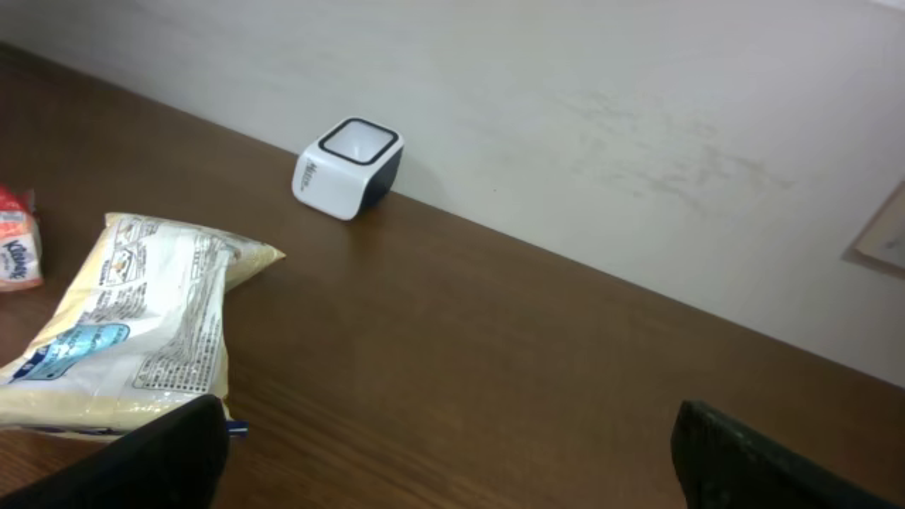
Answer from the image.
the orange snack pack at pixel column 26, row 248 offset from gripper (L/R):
left by 11.4 inches
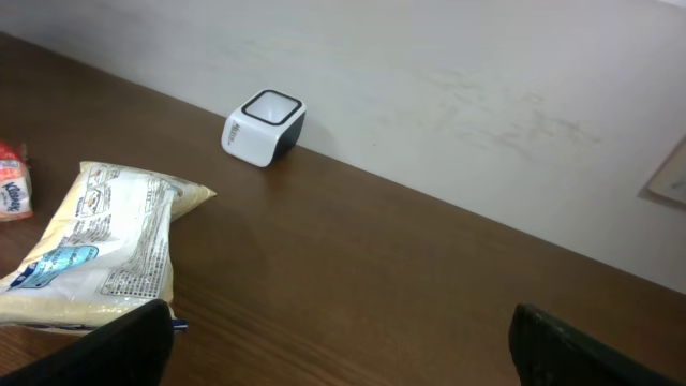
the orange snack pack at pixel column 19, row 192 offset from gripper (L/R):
left by 11.4 inches
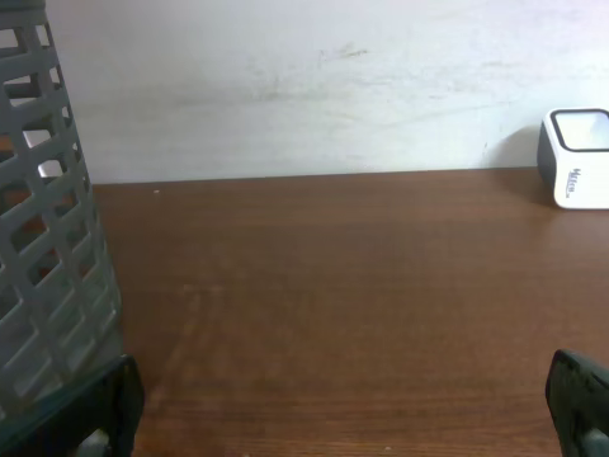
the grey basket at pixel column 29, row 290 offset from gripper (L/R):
left by 6.9 inches
